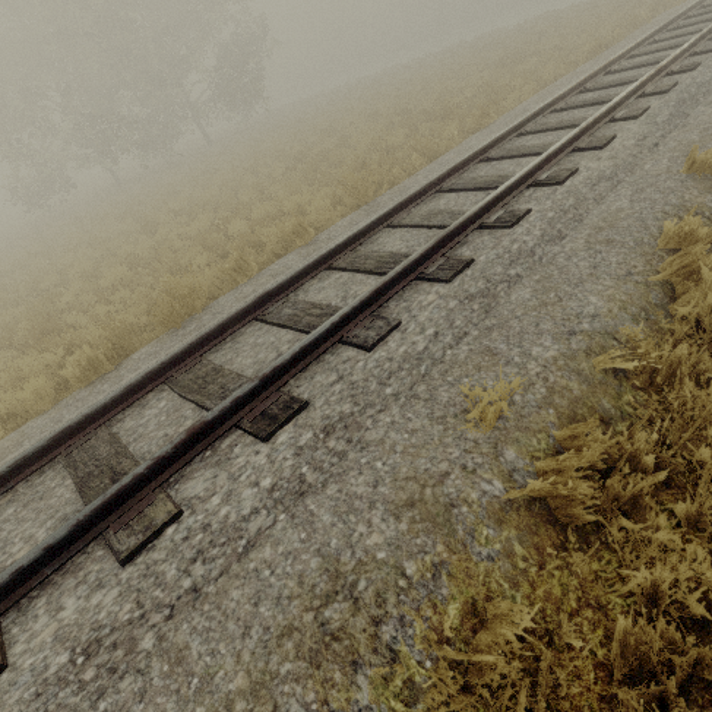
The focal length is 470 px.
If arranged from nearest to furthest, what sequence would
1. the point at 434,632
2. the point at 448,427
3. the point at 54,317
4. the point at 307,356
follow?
the point at 434,632 < the point at 448,427 < the point at 307,356 < the point at 54,317

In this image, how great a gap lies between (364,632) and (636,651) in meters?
1.33

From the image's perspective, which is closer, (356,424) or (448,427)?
(448,427)

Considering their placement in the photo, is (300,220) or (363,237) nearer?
(363,237)

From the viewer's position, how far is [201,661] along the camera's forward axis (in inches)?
99.6

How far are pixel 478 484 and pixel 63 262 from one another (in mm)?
15689

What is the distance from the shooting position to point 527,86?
12816 mm

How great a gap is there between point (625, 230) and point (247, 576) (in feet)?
15.5

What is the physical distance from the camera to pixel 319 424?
144 inches

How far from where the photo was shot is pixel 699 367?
3.37m

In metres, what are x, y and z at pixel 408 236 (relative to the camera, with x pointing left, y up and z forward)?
(-0.71, 1.59, 6.25)

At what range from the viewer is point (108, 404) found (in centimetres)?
471

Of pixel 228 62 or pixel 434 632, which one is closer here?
pixel 434 632

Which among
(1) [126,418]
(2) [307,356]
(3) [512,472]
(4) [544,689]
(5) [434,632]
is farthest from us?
(1) [126,418]

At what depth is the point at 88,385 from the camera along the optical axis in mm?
6236

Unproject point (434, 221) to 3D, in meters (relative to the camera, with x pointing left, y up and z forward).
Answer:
(-1.05, 1.77, 6.20)

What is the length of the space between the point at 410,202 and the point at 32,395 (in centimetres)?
576

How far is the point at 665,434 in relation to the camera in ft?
10.1

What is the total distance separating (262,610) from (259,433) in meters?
1.35

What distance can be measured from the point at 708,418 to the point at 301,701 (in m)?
2.80

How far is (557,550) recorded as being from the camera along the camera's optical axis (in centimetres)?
277

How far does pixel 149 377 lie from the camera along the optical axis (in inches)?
195

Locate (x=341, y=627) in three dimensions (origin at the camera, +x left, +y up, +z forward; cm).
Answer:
(8, -144, 245)
